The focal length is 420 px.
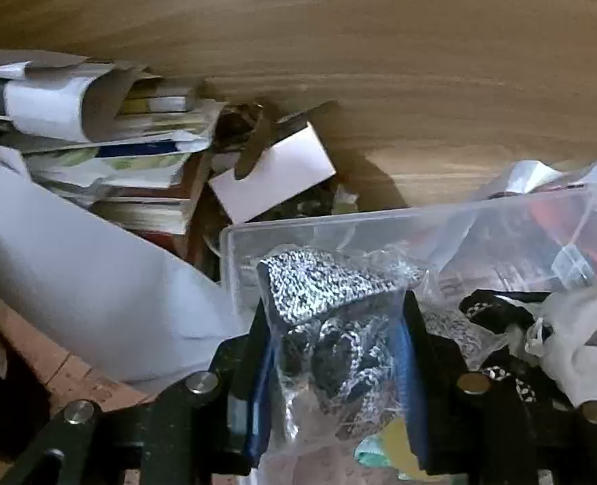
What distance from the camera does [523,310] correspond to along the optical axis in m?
0.189

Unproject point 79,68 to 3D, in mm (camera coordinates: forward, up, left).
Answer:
(181, 85, 115)

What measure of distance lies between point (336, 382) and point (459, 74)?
0.845 ft

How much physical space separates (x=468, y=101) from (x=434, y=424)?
28.6 cm

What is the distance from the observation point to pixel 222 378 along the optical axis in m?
0.085

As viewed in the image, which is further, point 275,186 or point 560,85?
point 560,85

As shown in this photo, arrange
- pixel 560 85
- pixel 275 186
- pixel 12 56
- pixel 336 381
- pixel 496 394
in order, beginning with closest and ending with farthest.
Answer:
pixel 496 394, pixel 336 381, pixel 12 56, pixel 275 186, pixel 560 85

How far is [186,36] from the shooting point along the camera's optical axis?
25.5 cm

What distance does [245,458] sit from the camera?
7.0 centimetres

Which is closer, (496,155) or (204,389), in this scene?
(204,389)

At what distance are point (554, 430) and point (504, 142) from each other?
1.012 feet

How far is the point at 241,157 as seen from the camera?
22.5 centimetres

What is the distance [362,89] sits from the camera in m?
0.287

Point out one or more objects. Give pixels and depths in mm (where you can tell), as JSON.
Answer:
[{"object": "bagged knit", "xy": [334, 345], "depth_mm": 114}, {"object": "clear bin", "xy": [579, 212]}]

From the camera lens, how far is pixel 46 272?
0.182m

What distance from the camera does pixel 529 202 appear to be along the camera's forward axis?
234mm

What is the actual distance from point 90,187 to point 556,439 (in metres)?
0.205

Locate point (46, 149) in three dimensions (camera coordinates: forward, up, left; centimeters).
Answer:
(17.4, 4.2, 12.4)
